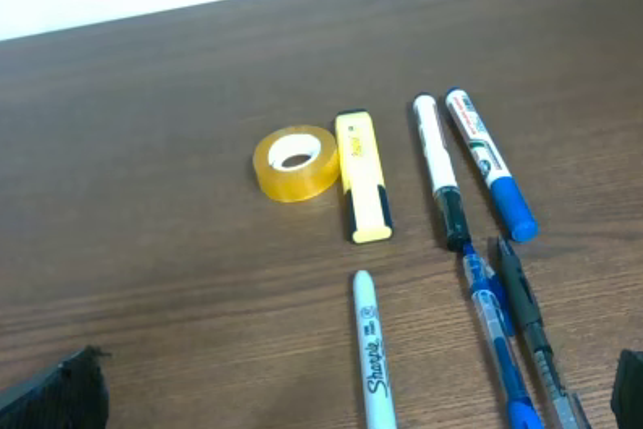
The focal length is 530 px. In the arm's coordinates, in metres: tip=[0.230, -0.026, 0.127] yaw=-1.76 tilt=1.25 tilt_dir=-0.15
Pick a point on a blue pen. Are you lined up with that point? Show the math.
Blue pen: at (525, 423)
Where the gripper would land if lowered straight down: below the picture
Error right in the picture ≈ 0.050 m
Error up in the picture ≈ 0.043 m
Picture right, in the arm's axes = (cos(yaw), sin(yaw)) = (cos(-1.76), sin(-1.76)) = (-0.188, -0.982)
Picture up, in the arm's axes = (-sin(yaw), cos(yaw)) = (0.982, -0.188)
Move = error right × picture right + error up × picture up = 0.050 × (-0.188, -0.982) + 0.043 × (0.982, -0.188) = (0.033, -0.057) m
New position = tip + move = (0.230, -0.026) + (0.033, -0.057) = (0.263, -0.083) m
Distance to move = √(0.033² + (-0.057)²) = 0.066 m
Lined up (within 0.02 m)? 0.066 ≥ 0.02, so no
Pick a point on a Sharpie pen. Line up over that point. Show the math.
Sharpie pen: at (381, 423)
Where the gripper would land if lowered straight down: below the picture
Error right in the picture ≈ -0.009 m
Error up in the picture ≈ 0.045 m
Picture right, in the arm's axes = (cos(yaw), sin(yaw)) = (cos(-1.76), sin(-1.76)) = (-0.188, -0.982)
Picture up, in the arm's axes = (-sin(yaw), cos(yaw)) = (0.982, -0.188)
Move = error right × picture right + error up × picture up = -0.009 × (-0.188, -0.982) + 0.045 × (0.982, -0.188) = (0.046, 0.000) m
New position = tip + move = (0.230, -0.026) + (0.046, 0.000) = (0.276, -0.026) m
Distance to move = √(0.046² + 0.000²) = 0.046 m
Lined up before the move (within 0.02 m)? 0.046 ≥ 0.02, so no
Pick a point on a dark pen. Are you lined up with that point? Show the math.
Dark pen: at (519, 288)
Where the gripper would land if lowered straight down: below the picture
Error right in the picture ≈ 0.060 m
Error up in the picture ≈ 0.108 m
Picture right, in the arm's axes = (cos(yaw), sin(yaw)) = (cos(-1.76), sin(-1.76)) = (-0.188, -0.982)
Picture up, in the arm's axes = (-sin(yaw), cos(yaw)) = (0.982, -0.188)
Move = error right × picture right + error up × picture up = 0.060 × (-0.188, -0.982) + 0.108 × (0.982, -0.188) = (0.095, -0.079) m
New position = tip + move = (0.230, -0.026) + (0.095, -0.079) = (0.325, -0.105) m
Distance to move = √(0.095² + (-0.079)²) = 0.124 m
Lined up (within 0.02 m)? 0.124 ≥ 0.02, so no
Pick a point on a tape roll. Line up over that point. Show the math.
Tape roll: at (295, 152)
Where the gripper would land if lowered straight down: below the picture
Error right in the picture ≈ -0.063 m
Error up in the picture ≈ 0.222 m
Picture right, in the arm's axes = (cos(yaw), sin(yaw)) = (cos(-1.76), sin(-1.76)) = (-0.188, -0.982)
Picture up, in the arm's axes = (-sin(yaw), cos(yaw)) = (0.982, -0.188)
Move = error right × picture right + error up × picture up = -0.063 × (-0.188, -0.982) + 0.222 × (0.982, -0.188) = (0.230, 0.020) m
New position = tip + move = (0.230, -0.026) + (0.230, 0.020) = (0.460, -0.006) m
Distance to move = √(0.230² + 0.020²) = 0.231 m
Lined up before the move (within 0.02 m)? 0.231 ≥ 0.02, so no
